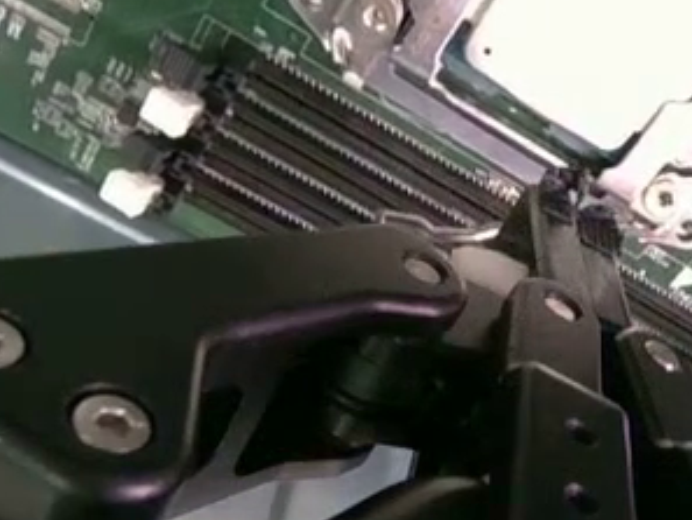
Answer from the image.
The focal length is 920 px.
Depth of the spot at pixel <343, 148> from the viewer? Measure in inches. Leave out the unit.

8

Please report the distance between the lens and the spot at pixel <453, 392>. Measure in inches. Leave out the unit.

4

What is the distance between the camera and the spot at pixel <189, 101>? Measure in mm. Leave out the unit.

180

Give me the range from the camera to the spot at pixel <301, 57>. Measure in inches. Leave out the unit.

7

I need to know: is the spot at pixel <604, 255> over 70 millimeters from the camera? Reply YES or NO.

YES.

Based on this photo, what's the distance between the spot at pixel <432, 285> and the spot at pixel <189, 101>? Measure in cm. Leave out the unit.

9

